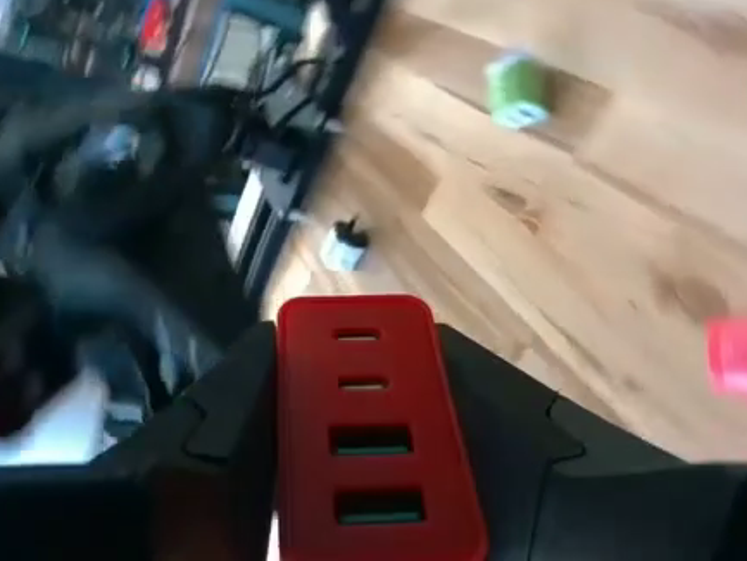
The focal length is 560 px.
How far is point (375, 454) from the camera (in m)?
0.077
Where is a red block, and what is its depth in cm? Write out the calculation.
Pixel: (352, 432)
Edges: (278, 428), (458, 428)
Size in the image = 458 - 278 = 180 px
Actual size ≈ 2.6 cm
Distance from the camera = focal length × actual size / size in the image = 560 × 2.6 / 180 = 8.1 cm
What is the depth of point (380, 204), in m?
0.500
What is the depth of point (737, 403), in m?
0.226
